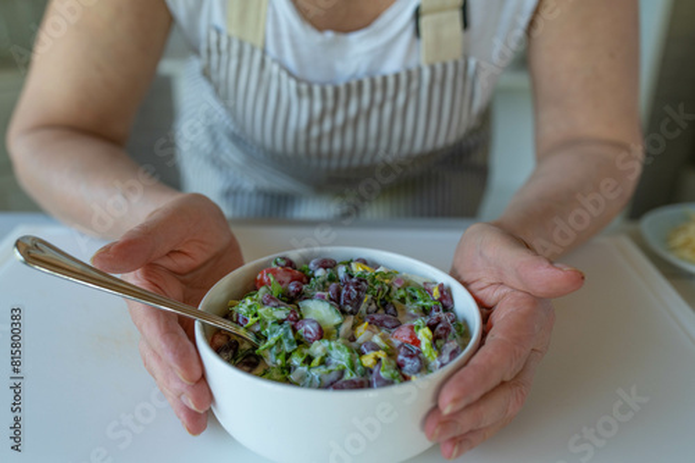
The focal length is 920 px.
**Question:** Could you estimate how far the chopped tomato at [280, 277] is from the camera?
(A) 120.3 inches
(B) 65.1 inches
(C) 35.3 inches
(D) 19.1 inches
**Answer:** D

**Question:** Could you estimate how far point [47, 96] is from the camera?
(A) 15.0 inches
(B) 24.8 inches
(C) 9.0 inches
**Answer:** B

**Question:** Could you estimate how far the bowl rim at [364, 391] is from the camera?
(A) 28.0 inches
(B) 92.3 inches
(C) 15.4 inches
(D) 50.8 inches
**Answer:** C

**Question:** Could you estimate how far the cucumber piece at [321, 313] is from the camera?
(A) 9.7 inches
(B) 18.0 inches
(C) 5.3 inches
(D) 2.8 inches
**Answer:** B

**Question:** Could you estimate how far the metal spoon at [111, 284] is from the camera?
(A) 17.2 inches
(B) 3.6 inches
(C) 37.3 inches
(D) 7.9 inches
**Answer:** A

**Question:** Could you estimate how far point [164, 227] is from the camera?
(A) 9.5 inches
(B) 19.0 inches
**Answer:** B

